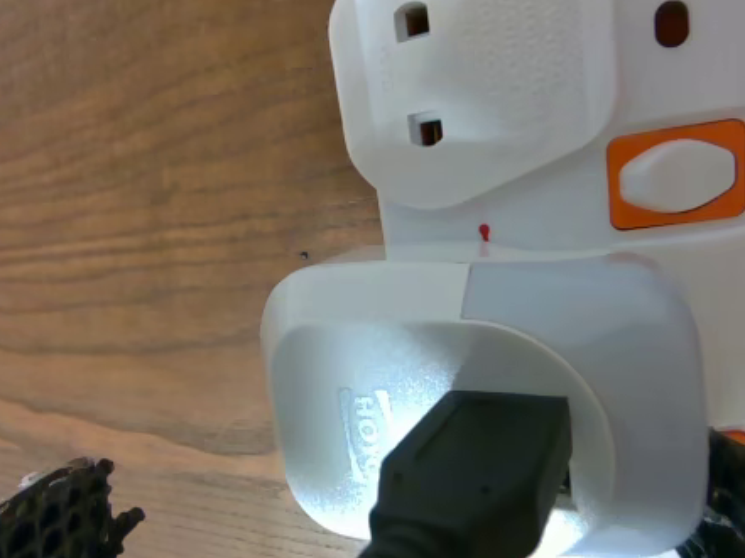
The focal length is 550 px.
Q: Should you shift left or right to be lined up with the adapter at (502, 350)?
A: right
Q: Find the depth of the adapter at (502, 350). In inches, please.
A: 2.8 inches
Q: tell me up or down in the wrist image to point at the adapter at (502, 350)
A: up
